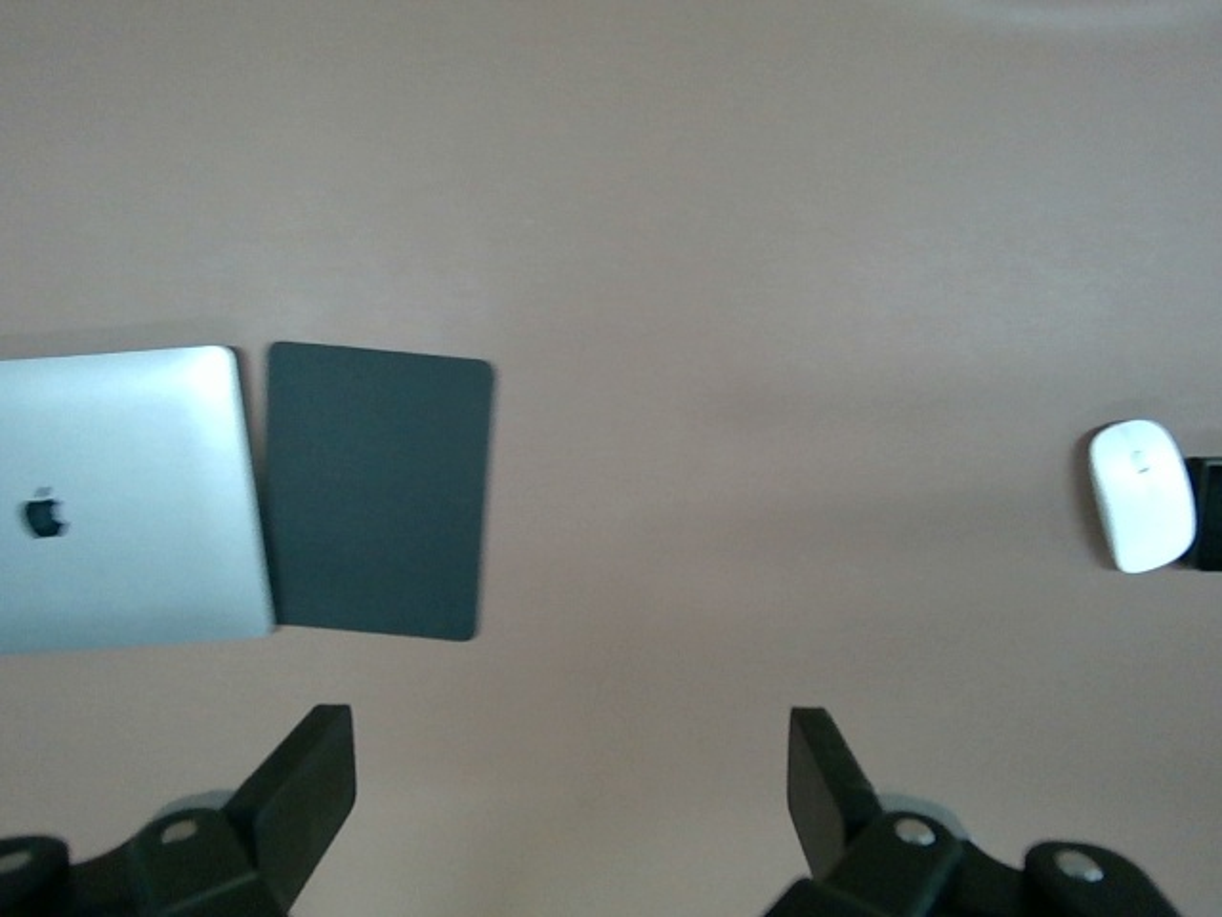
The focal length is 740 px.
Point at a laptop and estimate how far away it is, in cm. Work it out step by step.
Location: (128, 507)
Opposite edges: (117, 354), (137, 642)
Size in the image = sqrt((137 - 117)^2 + (642 - 354)^2) = 289 px
True size ≈ 20.8 cm
Depth = focal length * true size / size in the image = 740 * 20.8 / 289 = 53.3 cm
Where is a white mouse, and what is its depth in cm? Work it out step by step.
Location: (1142, 488)
Opposite edges: (1126, 423), (1161, 564)
Size in the image = sqrt((1161 - 1126)^2 + (564 - 423)^2) = 145 px
True size ≈ 10.6 cm
Depth = focal length * true size / size in the image = 740 * 10.6 / 145 = 54.1 cm
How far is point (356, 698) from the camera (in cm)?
55.6
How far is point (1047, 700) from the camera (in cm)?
56.5
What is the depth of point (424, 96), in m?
0.492
